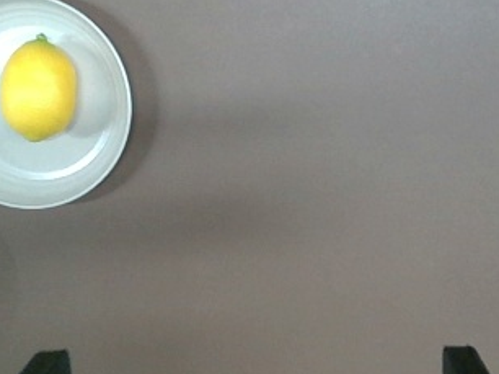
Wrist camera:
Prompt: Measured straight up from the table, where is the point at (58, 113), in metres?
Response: 0.054

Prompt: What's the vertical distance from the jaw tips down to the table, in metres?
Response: 0.432

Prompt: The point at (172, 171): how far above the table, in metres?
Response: 0.000

